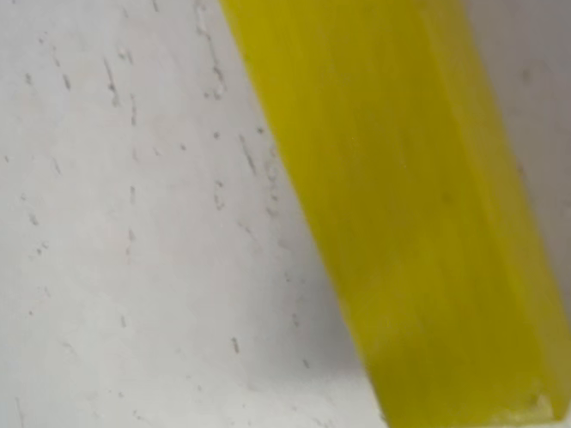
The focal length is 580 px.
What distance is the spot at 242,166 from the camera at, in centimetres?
Roughly 11.3 centimetres from the viewpoint.
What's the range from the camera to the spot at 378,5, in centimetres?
The depth is 7.2 centimetres.
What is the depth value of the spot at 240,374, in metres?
It's 0.130 metres away.
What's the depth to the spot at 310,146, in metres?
The depth is 0.085 metres.
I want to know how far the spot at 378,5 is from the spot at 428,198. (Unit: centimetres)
About 2.3 centimetres, straight-line.
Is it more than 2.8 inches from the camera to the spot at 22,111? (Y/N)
Y
